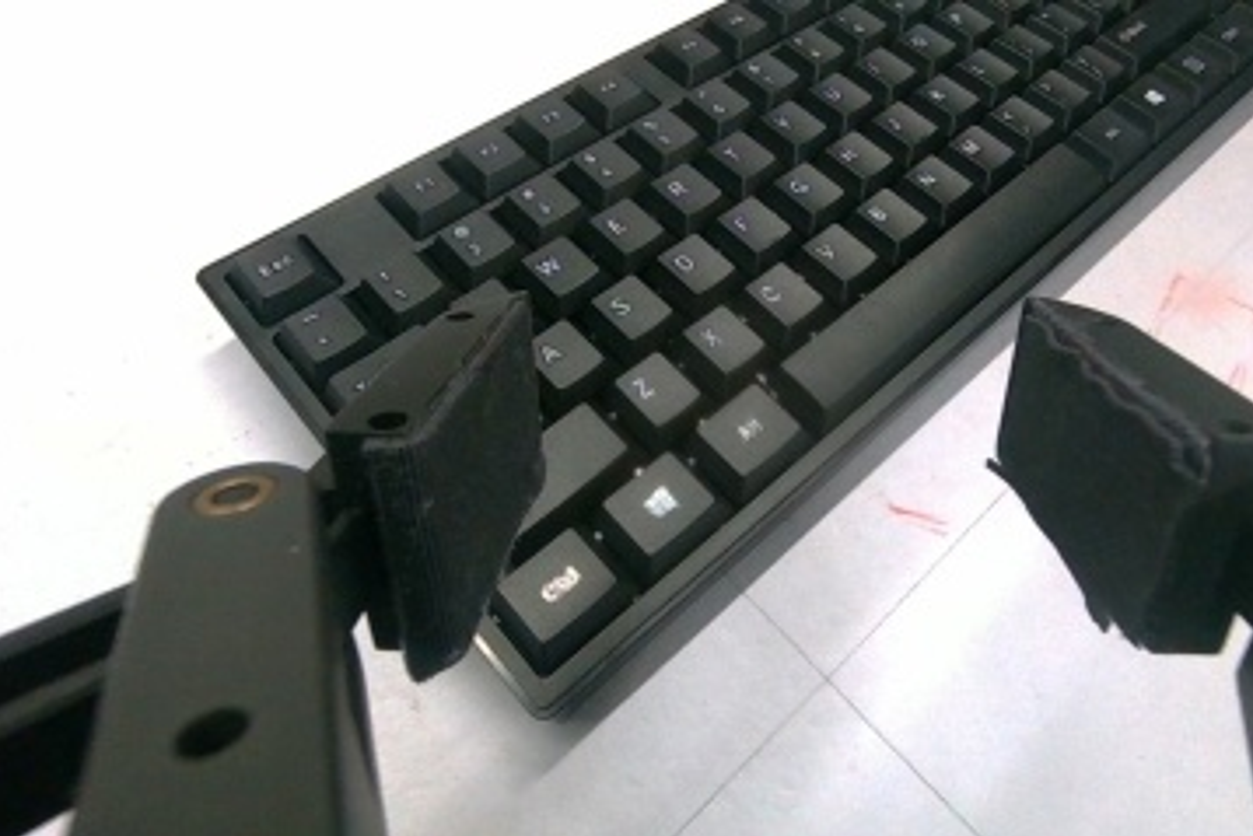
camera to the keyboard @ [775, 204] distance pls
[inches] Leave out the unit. 7.4
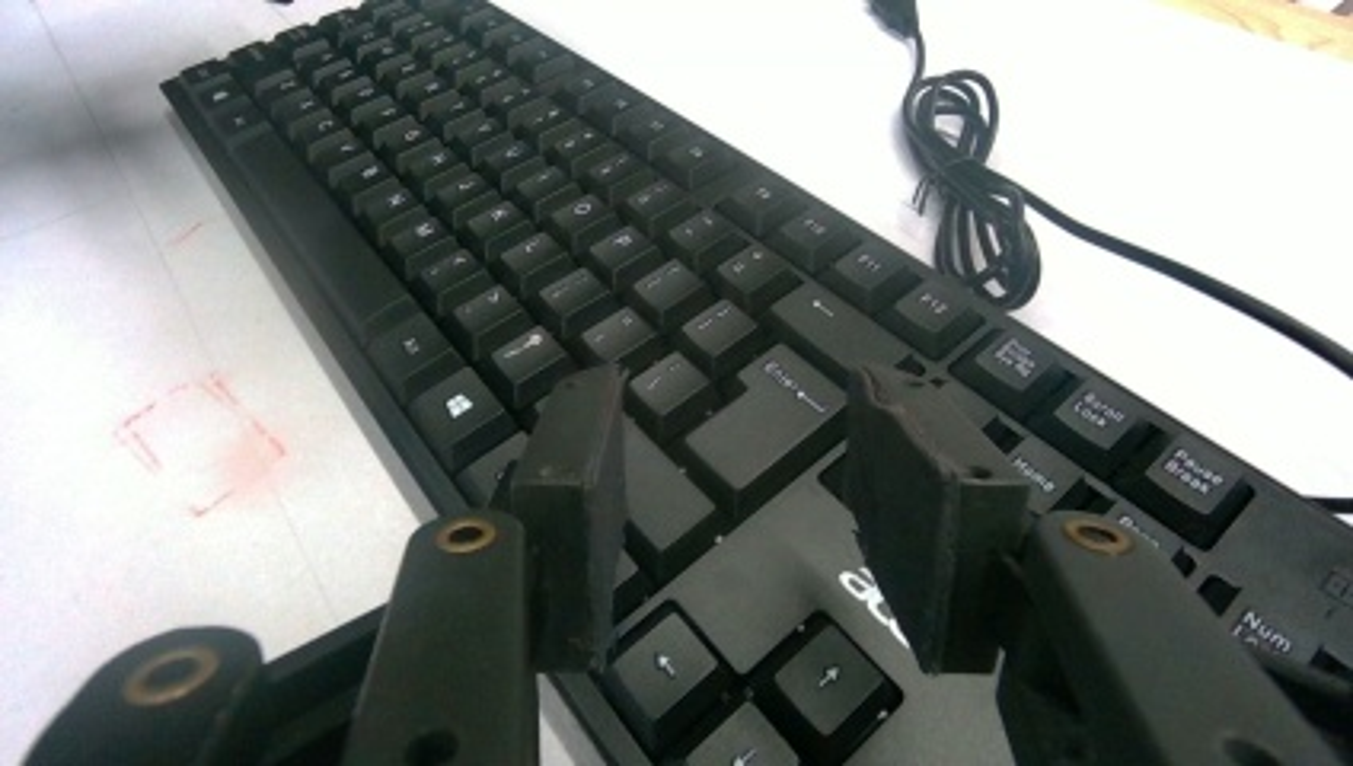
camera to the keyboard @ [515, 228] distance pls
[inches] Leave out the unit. 7.4
